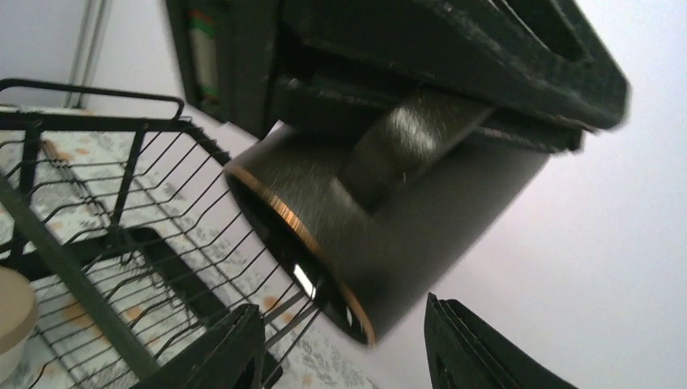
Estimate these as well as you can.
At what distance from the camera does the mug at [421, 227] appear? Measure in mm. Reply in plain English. Looks like 102 mm.
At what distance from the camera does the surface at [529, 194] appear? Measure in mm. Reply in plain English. Looks like 424 mm.
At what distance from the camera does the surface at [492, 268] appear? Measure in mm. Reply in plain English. Looks like 459 mm.
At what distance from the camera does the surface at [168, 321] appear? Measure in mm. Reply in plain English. Looks like 468 mm.
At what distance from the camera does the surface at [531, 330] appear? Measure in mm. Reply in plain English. Looks like 450 mm.
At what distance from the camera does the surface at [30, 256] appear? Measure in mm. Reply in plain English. Looks like 367 mm.
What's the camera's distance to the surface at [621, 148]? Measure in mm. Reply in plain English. About 377 mm from the camera.
